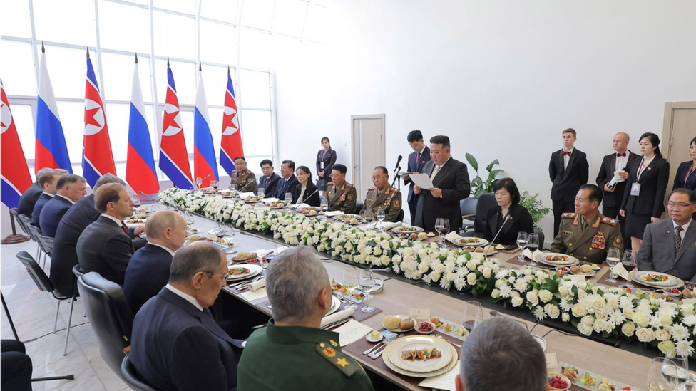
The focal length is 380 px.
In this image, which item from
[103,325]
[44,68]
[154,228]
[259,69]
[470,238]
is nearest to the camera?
[103,325]

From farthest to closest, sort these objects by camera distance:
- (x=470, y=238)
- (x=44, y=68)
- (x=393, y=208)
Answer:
(x=44, y=68) → (x=393, y=208) → (x=470, y=238)

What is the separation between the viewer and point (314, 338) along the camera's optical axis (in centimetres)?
118

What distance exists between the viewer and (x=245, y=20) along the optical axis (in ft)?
31.9

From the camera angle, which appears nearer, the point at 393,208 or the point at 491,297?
the point at 491,297

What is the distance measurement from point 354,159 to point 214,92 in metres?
3.99

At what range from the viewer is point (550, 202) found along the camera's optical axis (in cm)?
579

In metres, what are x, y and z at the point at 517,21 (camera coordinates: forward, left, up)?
(5.85, -2.57, 2.66)

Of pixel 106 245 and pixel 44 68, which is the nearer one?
pixel 106 245

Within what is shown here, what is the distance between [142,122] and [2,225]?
304 centimetres

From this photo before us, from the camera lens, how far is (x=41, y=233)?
4168mm

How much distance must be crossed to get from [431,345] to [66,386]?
8.93ft

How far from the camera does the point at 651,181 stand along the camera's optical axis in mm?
4535

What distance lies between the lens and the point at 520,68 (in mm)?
5898

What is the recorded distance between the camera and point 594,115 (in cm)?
527

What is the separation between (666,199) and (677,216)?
8.74 feet

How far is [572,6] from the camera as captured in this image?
530 cm

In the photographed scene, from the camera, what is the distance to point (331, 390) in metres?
1.10

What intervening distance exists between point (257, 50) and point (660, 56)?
28.0 ft

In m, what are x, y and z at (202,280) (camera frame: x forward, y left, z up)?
(1.69, 0.64, -0.37)

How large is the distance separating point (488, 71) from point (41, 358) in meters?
6.61

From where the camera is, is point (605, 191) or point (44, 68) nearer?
point (605, 191)

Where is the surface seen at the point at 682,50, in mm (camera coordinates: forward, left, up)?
(4566, -3974, 1727)
